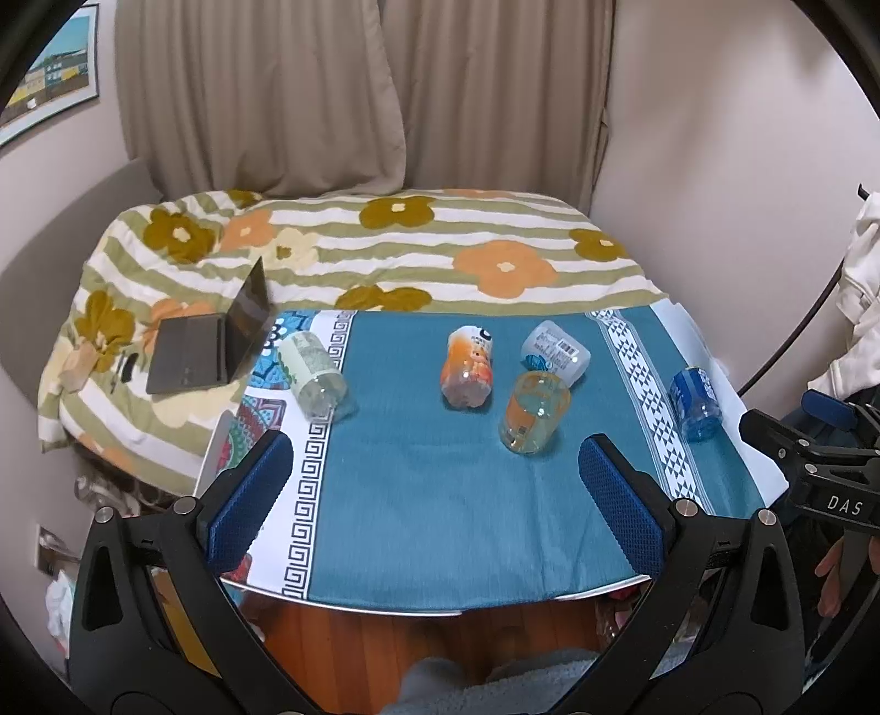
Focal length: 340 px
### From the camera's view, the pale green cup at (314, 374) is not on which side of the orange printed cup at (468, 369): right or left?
Right.

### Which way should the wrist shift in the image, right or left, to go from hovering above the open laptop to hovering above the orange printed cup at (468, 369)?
Right.

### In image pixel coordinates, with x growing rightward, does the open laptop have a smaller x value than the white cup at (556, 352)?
Yes.

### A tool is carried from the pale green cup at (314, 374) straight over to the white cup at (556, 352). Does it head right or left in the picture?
Right.

